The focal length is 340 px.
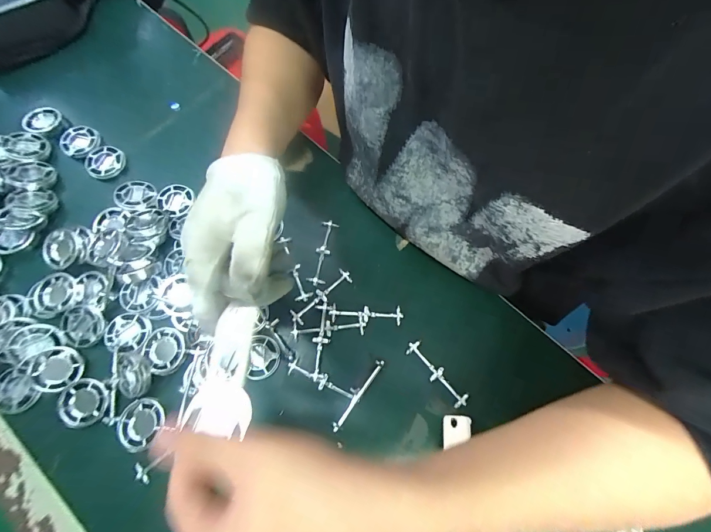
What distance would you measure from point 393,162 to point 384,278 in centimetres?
14.2

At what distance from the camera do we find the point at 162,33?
0.536 meters

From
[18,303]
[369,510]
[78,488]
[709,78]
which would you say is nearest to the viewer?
[709,78]

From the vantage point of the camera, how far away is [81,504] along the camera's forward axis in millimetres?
280

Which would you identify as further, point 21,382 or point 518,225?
point 21,382

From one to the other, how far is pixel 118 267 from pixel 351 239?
0.225 m

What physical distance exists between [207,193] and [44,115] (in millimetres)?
311

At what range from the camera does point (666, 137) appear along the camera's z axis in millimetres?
151

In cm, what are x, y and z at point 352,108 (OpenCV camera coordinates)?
(-0.3, -13.1, 28.2)

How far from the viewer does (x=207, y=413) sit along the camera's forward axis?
0.204 metres

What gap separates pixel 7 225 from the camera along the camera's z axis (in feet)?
1.123

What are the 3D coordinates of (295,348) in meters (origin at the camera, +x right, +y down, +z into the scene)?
(-0.056, 0.078, 0.323)

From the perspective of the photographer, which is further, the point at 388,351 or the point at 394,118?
the point at 388,351

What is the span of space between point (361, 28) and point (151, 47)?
1.565ft

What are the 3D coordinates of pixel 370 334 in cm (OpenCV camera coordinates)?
(1.5, 6.8, 33.8)

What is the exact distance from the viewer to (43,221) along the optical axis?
0.352 meters

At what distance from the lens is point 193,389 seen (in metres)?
0.294

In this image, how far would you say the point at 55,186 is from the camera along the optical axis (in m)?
0.371

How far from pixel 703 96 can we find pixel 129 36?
659 millimetres

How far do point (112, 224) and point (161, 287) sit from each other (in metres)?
0.100

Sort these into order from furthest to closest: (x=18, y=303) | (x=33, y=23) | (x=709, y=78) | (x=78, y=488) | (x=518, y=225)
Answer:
(x=33, y=23)
(x=18, y=303)
(x=78, y=488)
(x=518, y=225)
(x=709, y=78)

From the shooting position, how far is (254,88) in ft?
1.077
